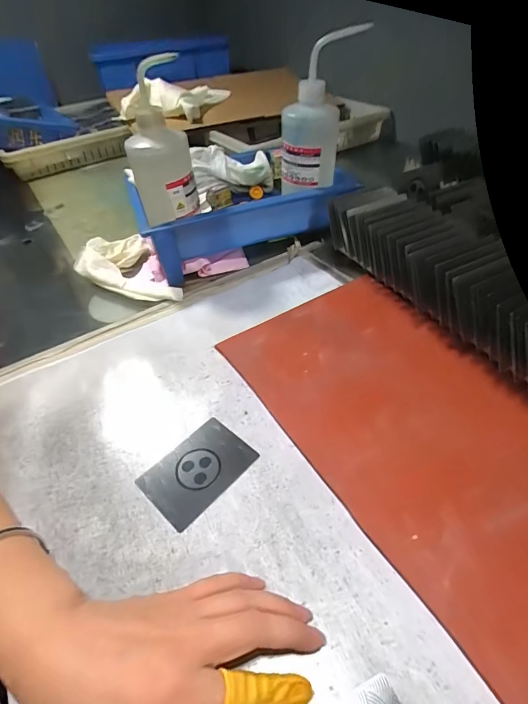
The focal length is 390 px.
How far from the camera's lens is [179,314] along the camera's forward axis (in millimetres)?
486

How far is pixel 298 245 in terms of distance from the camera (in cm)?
57.6

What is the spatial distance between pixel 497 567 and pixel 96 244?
23.33 inches

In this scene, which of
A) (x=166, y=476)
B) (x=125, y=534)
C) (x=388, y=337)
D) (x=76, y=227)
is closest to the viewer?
(x=125, y=534)

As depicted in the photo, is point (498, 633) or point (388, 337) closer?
point (498, 633)

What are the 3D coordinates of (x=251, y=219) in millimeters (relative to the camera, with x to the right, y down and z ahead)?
(-16, -175, 512)

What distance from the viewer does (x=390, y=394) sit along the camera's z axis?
14.06 inches

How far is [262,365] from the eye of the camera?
0.40 metres

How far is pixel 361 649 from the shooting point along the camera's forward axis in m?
0.23

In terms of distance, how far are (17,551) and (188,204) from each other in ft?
1.30

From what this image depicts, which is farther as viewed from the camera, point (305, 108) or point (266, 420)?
point (305, 108)

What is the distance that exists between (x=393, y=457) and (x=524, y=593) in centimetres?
11.3

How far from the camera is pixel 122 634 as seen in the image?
206 mm

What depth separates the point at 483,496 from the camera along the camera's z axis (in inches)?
11.26

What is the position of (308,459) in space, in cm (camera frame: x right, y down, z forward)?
(3.7, 9.1, 32.5)

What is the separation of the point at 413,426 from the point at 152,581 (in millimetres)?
235

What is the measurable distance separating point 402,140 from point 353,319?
819 mm

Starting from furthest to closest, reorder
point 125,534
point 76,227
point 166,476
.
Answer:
1. point 76,227
2. point 166,476
3. point 125,534

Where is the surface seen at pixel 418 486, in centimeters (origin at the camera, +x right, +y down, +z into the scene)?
(11.8, 10.3, 29.6)

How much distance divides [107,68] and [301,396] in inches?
46.38

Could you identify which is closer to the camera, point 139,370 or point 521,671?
point 521,671

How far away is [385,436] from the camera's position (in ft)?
1.07

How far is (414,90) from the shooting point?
0.89 meters
